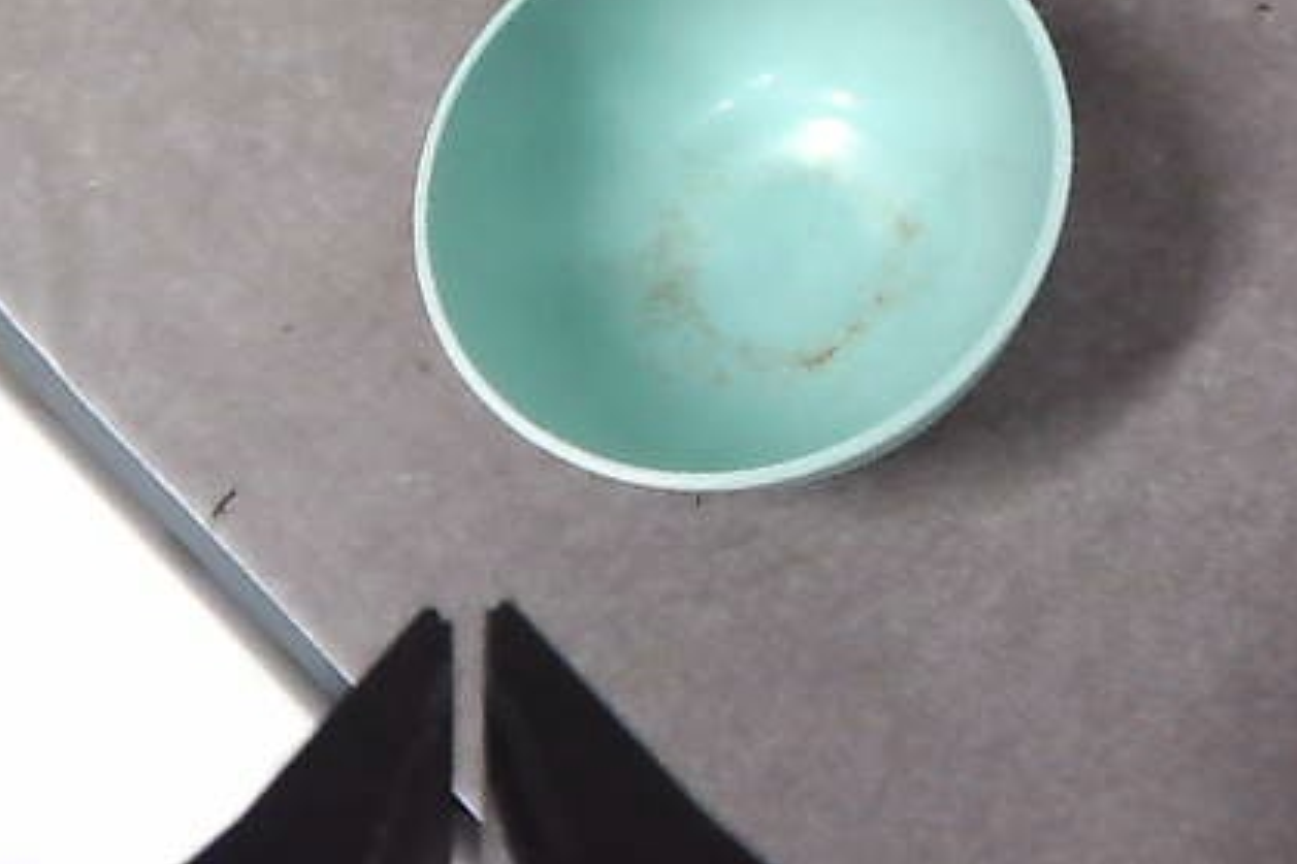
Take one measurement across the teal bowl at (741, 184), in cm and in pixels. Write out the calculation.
True span ~ 12.0 cm
Edges: (419, 185), (1066, 185)
Apparent span = 1066 - 419 = 647 px
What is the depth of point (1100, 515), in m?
0.260
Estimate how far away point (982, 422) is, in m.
0.274
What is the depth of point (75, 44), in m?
0.411
